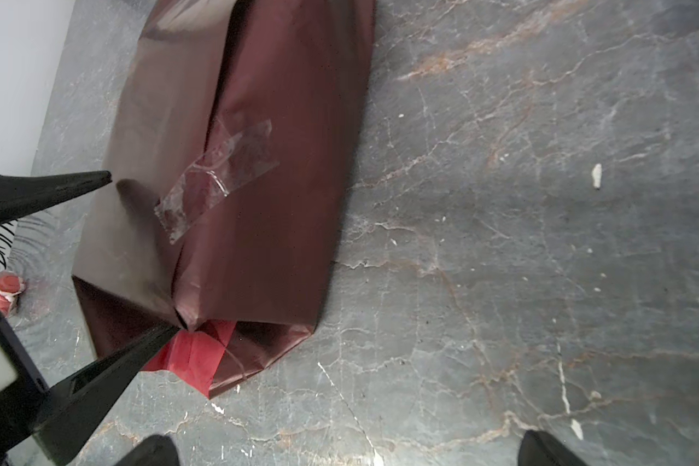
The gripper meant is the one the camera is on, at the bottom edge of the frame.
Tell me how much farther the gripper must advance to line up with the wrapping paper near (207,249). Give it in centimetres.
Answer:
I'd say 7.2 centimetres.
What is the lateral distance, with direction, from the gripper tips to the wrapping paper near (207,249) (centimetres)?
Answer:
My estimate is 6.0 centimetres left.
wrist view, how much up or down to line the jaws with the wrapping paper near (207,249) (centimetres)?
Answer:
1.7 centimetres up in the tool frame.
